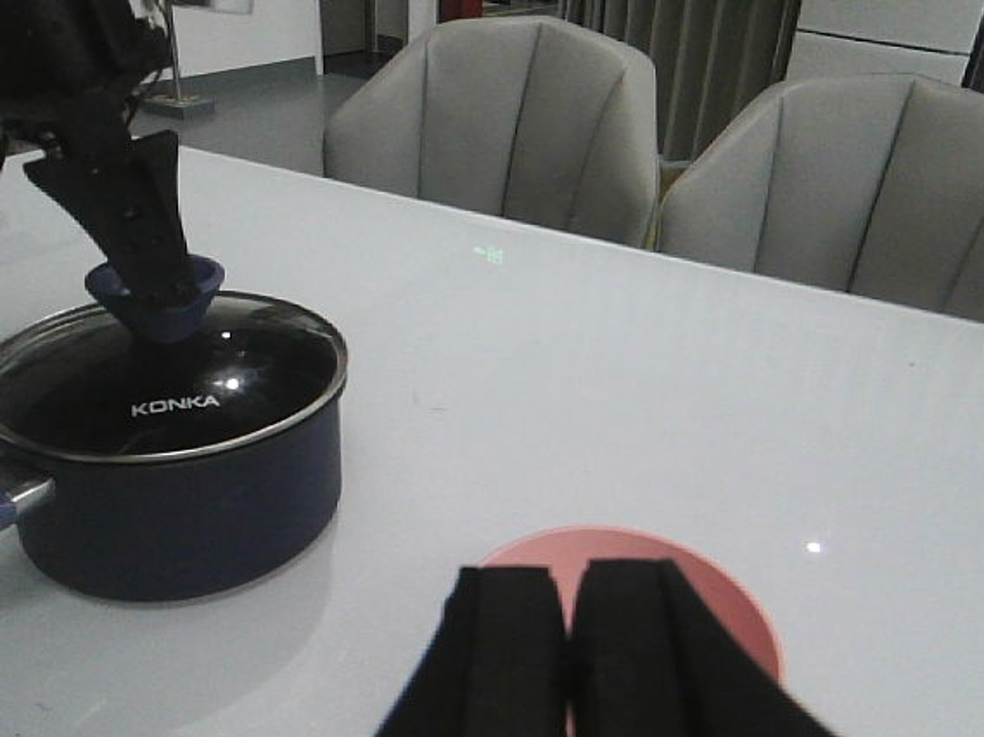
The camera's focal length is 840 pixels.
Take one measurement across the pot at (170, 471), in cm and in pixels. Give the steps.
Physical span ≈ 12.6 cm
Edge pixels: (173, 345), (173, 599)
Apparent span = 599 - 345 = 254 px
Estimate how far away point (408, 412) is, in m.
0.583
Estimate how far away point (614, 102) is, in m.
1.114
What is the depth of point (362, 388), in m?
0.605
